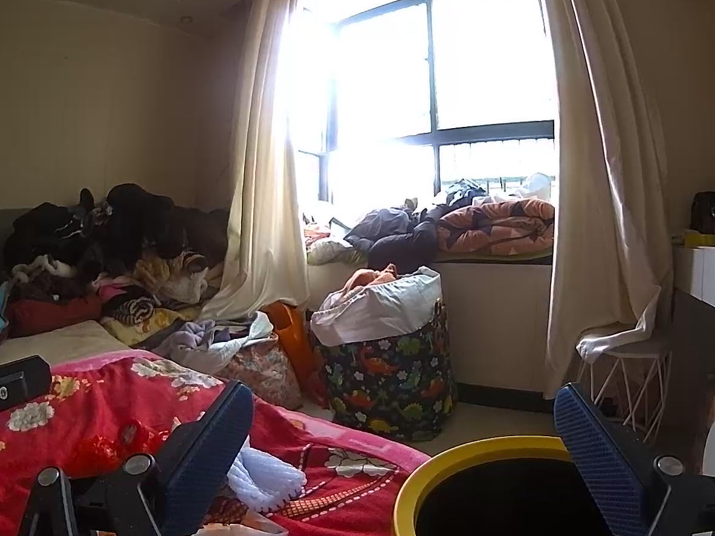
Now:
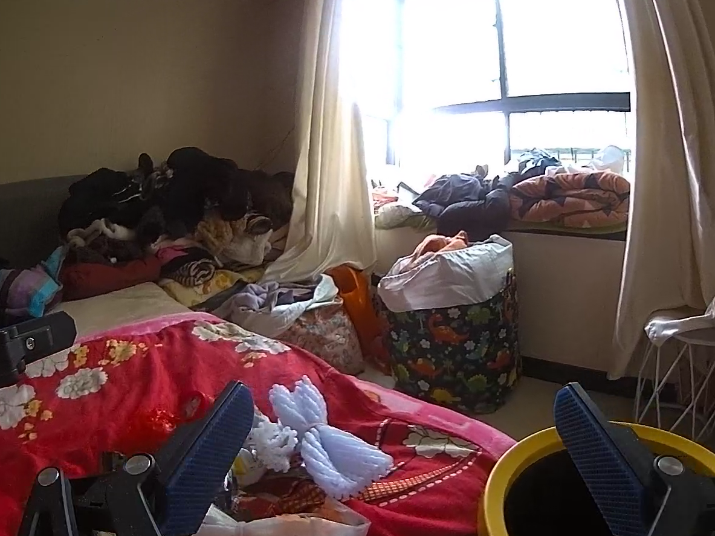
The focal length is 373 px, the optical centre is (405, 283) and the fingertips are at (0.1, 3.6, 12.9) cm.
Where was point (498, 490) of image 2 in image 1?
[408, 503]
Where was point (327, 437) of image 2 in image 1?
[248, 457]
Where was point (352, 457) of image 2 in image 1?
[270, 474]
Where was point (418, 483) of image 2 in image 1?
[337, 499]
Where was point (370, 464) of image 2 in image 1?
[285, 480]
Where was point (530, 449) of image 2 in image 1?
[442, 465]
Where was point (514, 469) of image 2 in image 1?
[426, 484]
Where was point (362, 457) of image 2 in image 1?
[279, 474]
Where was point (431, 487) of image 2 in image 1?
[350, 504]
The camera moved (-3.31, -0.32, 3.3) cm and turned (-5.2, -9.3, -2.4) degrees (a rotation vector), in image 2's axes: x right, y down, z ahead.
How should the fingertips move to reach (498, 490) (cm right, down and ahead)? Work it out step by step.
Match in image 1: (408, 503)
Lens distortion: too large to triangulate
Depth by eye ≈ 26.2 cm
Right of the camera ≈ 7.5 cm
Down from the camera ≈ 16.9 cm
Offset = (right, down, depth) - fingertips = (7.5, 16.9, 26.2) - (0.1, 3.6, 12.9) = (7.4, 13.3, 13.3) cm
Is that point where the fingertips would close? no
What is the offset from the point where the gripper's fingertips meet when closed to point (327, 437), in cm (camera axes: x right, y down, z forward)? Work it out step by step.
Match in image 1: (248, 457)
Lens distortion: too large to triangulate
Depth by eye ≈ 28.2 cm
Right of the camera ≈ -6.4 cm
Down from the camera ≈ 12.7 cm
Offset = (right, down, depth) - fingertips = (-6.4, 12.7, 28.2) - (0.1, 3.6, 12.9) = (-6.5, 9.1, 15.3) cm
Is that point where the fingertips would close? no
